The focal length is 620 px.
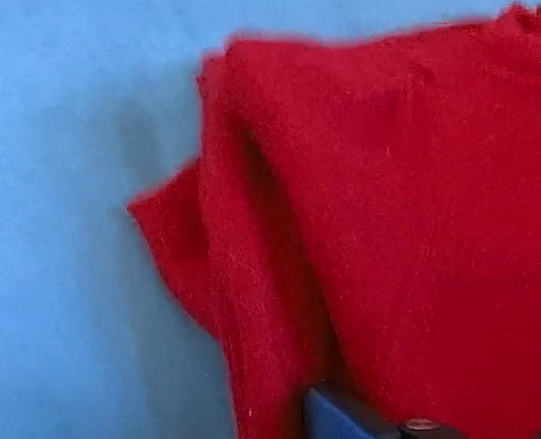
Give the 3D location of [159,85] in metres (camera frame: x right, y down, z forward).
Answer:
(-0.044, -0.055, 0.247)

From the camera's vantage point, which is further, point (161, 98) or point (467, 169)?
point (161, 98)

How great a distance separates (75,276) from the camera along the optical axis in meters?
0.183

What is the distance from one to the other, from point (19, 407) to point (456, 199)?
0.448 ft

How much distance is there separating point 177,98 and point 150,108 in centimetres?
1.2

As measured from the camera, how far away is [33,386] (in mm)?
158

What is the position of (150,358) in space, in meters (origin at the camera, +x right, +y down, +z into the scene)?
(-0.033, 0.039, 0.168)

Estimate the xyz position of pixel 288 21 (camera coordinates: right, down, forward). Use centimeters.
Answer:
(1.1, -9.4, 28.7)

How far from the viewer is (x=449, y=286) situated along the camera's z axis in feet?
0.526

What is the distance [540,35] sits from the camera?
0.250 m

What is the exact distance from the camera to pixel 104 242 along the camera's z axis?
0.192 meters

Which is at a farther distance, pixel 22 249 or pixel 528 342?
pixel 22 249

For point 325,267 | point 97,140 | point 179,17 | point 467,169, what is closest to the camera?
point 325,267

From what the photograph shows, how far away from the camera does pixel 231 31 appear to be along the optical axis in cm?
27.6

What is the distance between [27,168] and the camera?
0.211 meters

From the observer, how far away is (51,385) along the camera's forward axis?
159mm

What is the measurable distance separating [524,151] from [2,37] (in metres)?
0.232

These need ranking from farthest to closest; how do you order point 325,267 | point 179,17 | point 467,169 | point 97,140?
point 179,17
point 97,140
point 467,169
point 325,267

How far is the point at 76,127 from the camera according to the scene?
22.7 centimetres

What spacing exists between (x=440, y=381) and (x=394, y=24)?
0.202 m

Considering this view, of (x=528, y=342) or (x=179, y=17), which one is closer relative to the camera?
(x=528, y=342)

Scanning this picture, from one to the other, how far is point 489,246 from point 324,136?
56 millimetres

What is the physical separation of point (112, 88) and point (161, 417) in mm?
143
